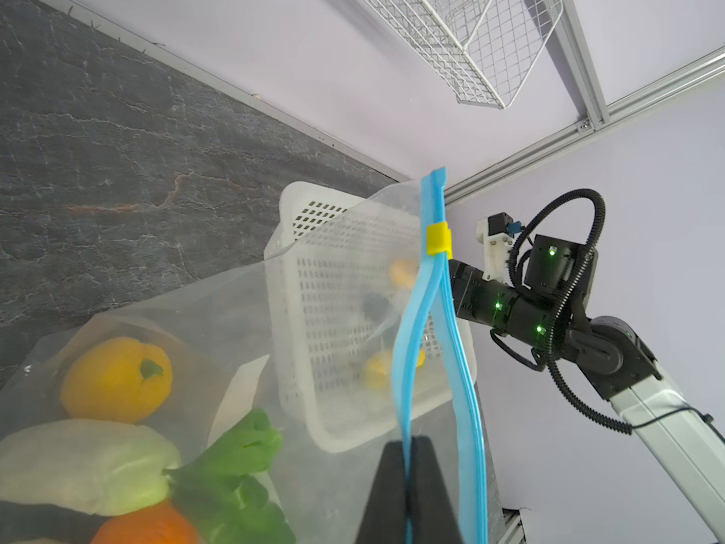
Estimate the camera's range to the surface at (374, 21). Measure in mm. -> Approx. 449 millimeters.
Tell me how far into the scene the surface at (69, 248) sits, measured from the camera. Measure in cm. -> Approx. 32.2 centimeters.
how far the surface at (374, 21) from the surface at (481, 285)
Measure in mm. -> Approx. 356 millimeters.
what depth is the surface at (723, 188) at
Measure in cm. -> Approx. 54.4 centimeters.
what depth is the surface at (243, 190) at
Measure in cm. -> Approx. 46.0 centimeters.
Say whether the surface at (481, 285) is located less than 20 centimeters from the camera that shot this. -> Nope.
